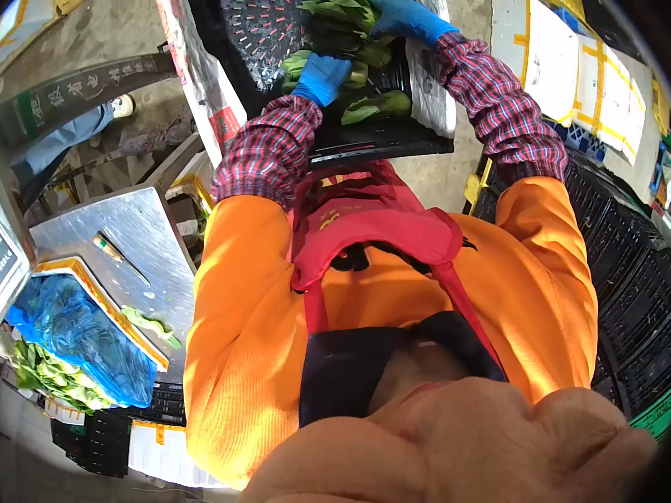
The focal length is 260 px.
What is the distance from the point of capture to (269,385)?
0.468 feet

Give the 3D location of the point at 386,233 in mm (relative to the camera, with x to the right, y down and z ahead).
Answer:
(54, -19, 269)

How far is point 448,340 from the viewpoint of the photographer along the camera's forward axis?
0.169 metres

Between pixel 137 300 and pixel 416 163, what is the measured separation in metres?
1.382

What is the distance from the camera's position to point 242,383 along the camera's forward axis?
13.6 centimetres

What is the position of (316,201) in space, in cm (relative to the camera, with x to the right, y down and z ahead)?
(-3.6, -9.6, 48.9)

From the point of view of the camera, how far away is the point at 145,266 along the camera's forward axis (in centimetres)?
47.8

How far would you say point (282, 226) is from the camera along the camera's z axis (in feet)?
0.837

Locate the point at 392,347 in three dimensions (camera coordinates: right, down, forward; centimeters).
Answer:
(4.1, 6.6, 16.8)

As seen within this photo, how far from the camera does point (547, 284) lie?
0.167 metres

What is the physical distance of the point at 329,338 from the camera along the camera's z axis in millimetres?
170

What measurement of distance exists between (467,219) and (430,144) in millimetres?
181

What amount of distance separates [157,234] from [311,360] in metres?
0.445

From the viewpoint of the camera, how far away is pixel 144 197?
1.204 feet

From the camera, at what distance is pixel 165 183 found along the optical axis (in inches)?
15.78
